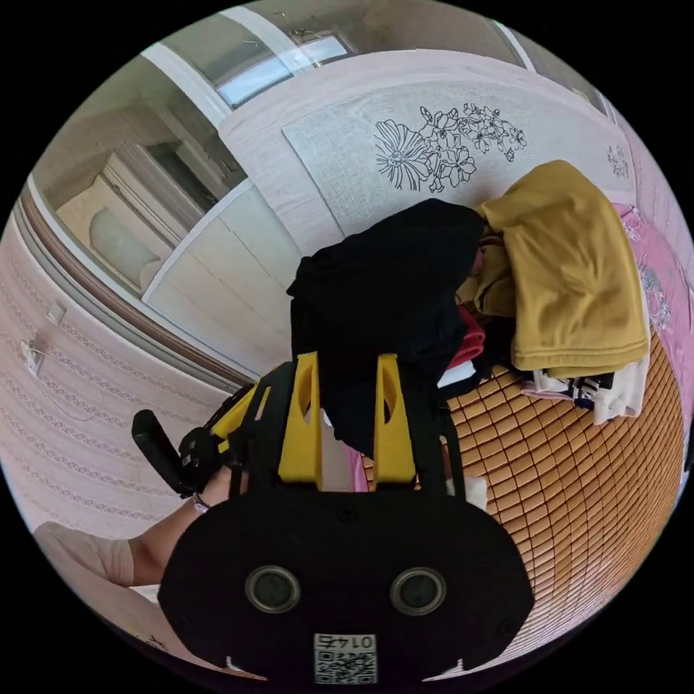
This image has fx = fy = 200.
- Along the viewing direction, how far away is point (513,241)?
(A) 18.1 centimeters
(B) 10.0 centimeters
- A
- Work out how far point (408,406) is from point (426,462).
(A) 9.6 centimeters
(B) 2.5 centimeters
(C) 4.0 centimeters
(D) 6.2 centimeters
- B
- Relative to the camera, is point (293,470) farther off than point (408,406)?
(A) No
(B) Yes
- A
- In this picture, how far from the camera is point (426,462)?
(A) 3.0 centimeters
(B) 2.1 centimeters
(C) 6.1 centimeters
(D) 4.2 centimeters
- C
- depth of point (270,445)
(A) 6.6 centimeters
(B) 13.2 centimeters
(C) 3.3 centimeters
- A
